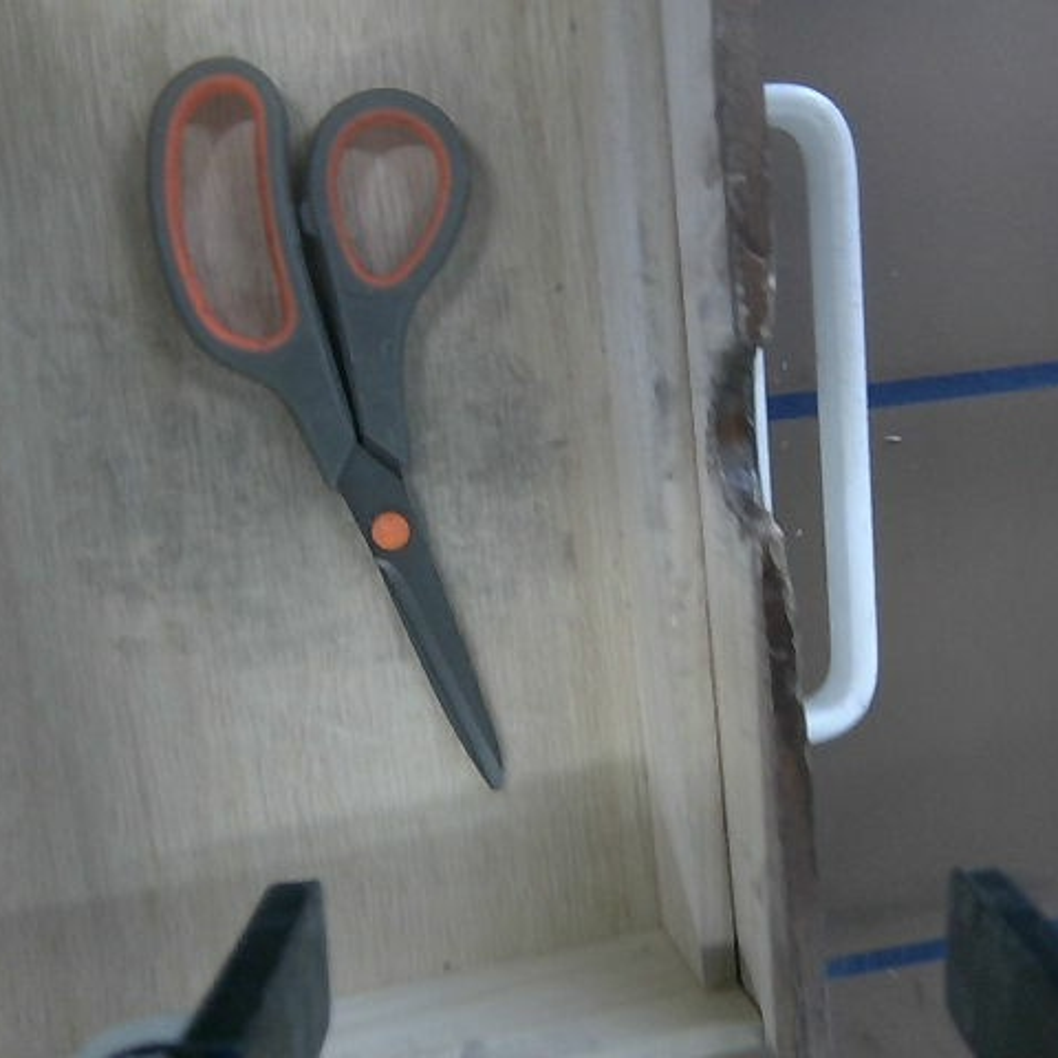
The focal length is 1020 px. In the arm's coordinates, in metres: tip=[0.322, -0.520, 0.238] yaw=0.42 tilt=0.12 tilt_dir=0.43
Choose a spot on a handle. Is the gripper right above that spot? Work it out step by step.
Handle: pixel (796, 109)
Spot straight below the gripper: (544, 693)
Gap right in the picture: about 0.059 m
Gap up in the picture: about 0.146 m
Picture right, in the arm's axes = (cos(yaw), sin(yaw)) = (cos(0.42), sin(0.42)) = (0.913, 0.408)
Picture up, in the arm's axes = (-sin(yaw), cos(yaw)) = (-0.408, 0.913)
Move = gap right * picture right + gap up * picture up = 0.059 * (0.913, 0.408) + 0.146 * (-0.408, 0.913) = (-0.006, 0.157) m
Target = tip + move = (0.322, -0.520) + (-0.006, 0.157) = (0.316, -0.363) m
Distance to move = sqrt((-0.006)^2 + 0.157^2) = 0.157 m
Lined up (within 0.02 m)? 0.157 >= 0.02, so no
